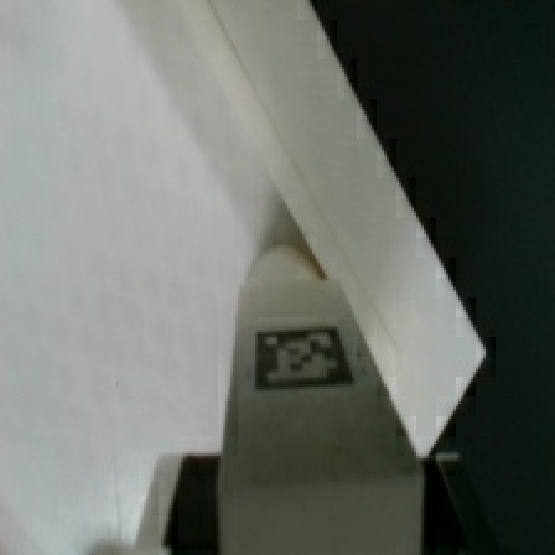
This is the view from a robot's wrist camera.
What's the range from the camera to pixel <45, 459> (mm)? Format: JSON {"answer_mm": 148}
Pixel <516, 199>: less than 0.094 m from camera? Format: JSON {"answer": false}
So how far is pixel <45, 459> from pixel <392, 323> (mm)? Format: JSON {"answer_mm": 130}
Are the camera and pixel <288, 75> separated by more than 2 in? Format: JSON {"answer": true}
